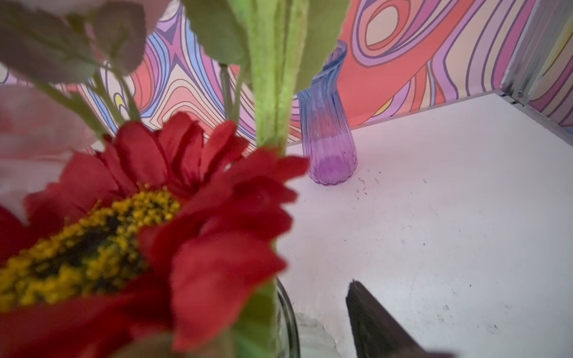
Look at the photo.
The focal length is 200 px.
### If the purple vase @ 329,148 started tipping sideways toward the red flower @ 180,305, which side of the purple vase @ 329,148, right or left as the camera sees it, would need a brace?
left

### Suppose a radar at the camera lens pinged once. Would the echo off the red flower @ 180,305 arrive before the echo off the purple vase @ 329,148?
yes

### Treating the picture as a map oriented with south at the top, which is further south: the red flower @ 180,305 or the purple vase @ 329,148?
the purple vase

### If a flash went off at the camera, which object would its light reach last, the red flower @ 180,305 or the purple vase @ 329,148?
the purple vase

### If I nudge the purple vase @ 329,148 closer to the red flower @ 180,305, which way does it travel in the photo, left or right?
left

